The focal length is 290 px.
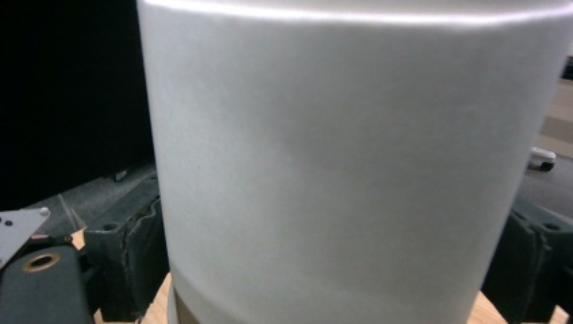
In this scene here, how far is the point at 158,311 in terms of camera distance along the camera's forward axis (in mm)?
339

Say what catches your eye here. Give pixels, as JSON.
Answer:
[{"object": "cup", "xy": [352, 162]}]

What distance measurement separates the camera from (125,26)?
3.808 ft

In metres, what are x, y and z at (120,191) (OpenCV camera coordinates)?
(-0.901, 0.161, 1.596)

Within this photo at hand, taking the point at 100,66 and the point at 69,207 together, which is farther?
the point at 69,207

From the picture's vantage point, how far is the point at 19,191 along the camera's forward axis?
124.7 cm

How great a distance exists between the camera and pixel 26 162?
120.9 centimetres

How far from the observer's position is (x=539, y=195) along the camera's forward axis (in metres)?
1.37

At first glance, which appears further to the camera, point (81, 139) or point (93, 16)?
point (81, 139)

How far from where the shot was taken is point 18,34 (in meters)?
1.00

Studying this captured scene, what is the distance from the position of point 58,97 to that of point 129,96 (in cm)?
25.2

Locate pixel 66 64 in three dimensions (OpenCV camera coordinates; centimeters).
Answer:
(-84.0, -37.4, 111.7)

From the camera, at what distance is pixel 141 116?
4.521 ft

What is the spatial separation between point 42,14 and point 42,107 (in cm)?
34.3

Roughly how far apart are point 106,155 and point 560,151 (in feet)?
6.29

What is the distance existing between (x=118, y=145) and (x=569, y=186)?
2181 mm

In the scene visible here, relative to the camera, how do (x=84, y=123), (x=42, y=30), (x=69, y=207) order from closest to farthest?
1. (x=42, y=30)
2. (x=84, y=123)
3. (x=69, y=207)

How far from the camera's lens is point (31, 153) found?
3.936 ft
